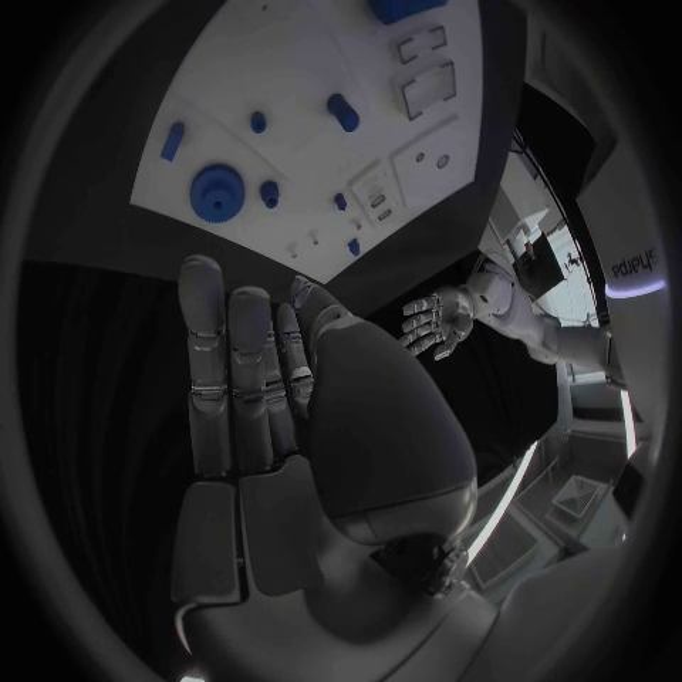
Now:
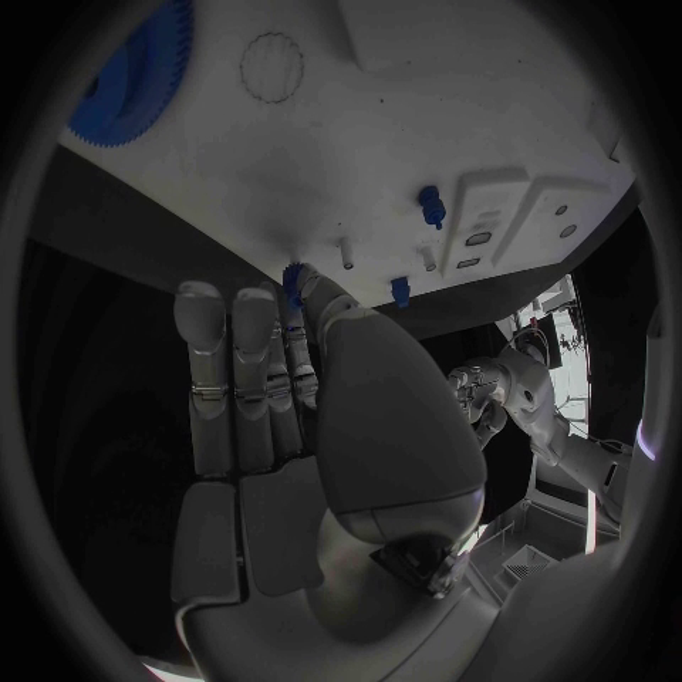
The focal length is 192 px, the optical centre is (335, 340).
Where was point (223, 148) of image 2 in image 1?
[256, 215]
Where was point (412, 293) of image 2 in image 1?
[364, 249]
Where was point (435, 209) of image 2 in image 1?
[340, 203]
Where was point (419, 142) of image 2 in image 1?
[322, 184]
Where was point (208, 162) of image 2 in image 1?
[250, 221]
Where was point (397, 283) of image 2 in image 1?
[351, 244]
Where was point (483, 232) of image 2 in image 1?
[377, 196]
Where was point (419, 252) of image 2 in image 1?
[351, 222]
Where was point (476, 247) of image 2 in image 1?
[381, 205]
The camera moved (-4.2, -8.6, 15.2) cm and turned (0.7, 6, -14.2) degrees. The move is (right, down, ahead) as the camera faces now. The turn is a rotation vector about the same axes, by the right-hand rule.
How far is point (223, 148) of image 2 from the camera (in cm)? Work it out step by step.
In image 1: (256, 215)
Lens distortion: too large to triangulate
Depth ≈ 6.1 cm
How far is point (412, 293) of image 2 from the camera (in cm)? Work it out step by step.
In image 1: (364, 249)
Lens distortion: too large to triangulate
Depth ≈ 24.6 cm
